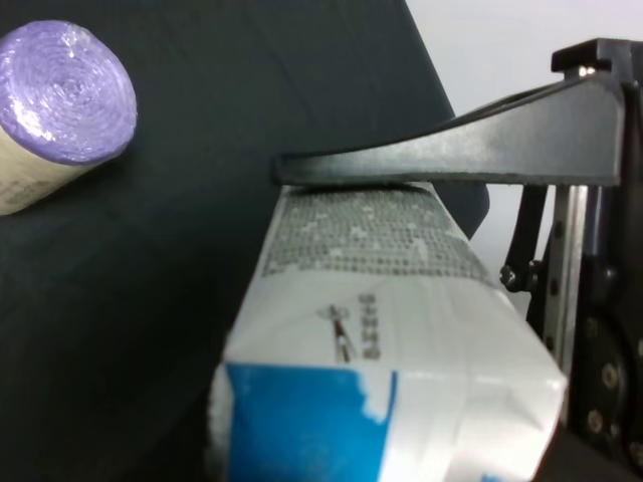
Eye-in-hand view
Depth check: is the point at (x=270, y=150) in front of the roll at (x=65, y=95) from the camera's point of view?
Answer:
No
Guess how far the point at (x=399, y=112) is from the lens. I need it in centimeters.
Answer:
Maybe 64.6 cm.
What depth does the camera see the point at (x=475, y=187) at in centimeters?
Answer:
75.9 cm, roughly.
Relative to the camera, is the point at (x=166, y=178) farther off than the point at (x=115, y=117)?
Answer:
Yes
For this photo, is the point at (x=450, y=109) or the point at (x=555, y=38) closer to the camera?
Answer:
Going with the point at (x=555, y=38).
What's the length of the vector from the roll at (x=65, y=95) to the point at (x=270, y=150) in centimeters?
Answer:
About 25.1 cm.
